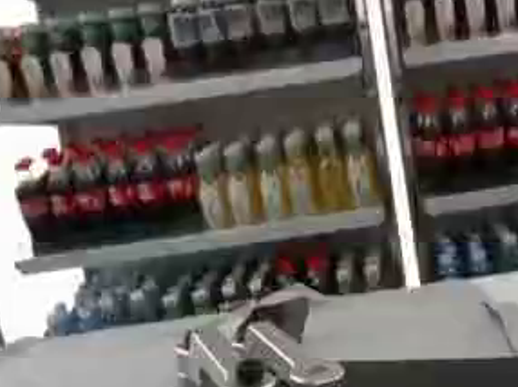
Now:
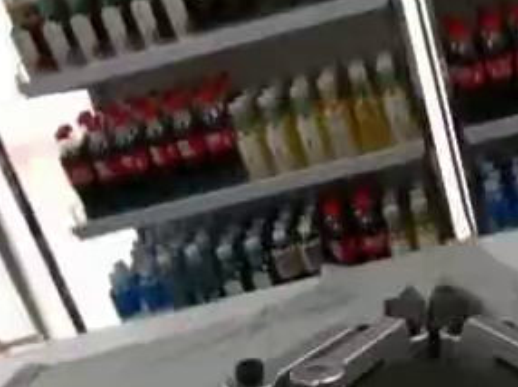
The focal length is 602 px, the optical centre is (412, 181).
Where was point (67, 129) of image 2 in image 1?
[29, 161]
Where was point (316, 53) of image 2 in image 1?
[286, 113]
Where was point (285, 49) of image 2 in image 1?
[257, 106]
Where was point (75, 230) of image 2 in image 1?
[18, 265]
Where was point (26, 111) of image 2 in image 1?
out of view
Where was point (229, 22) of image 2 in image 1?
[205, 74]
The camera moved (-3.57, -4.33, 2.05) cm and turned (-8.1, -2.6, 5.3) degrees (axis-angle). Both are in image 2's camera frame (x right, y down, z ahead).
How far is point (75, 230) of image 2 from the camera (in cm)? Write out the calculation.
Match in image 1: (18, 265)
Lens distortion: too large to triangulate
Depth ≈ 146.8 cm
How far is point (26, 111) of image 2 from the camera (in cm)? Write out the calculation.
Match in image 1: out of view, so can't triangulate
Depth ≈ 200.9 cm
